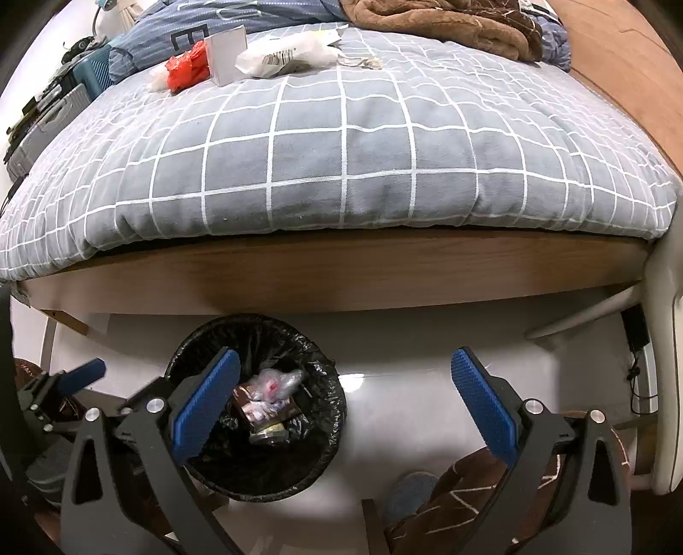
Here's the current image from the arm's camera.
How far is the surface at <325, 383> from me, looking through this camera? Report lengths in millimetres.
319 mm.
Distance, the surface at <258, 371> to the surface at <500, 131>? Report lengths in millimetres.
503 mm.
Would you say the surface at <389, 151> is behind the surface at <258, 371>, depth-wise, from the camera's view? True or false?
False.
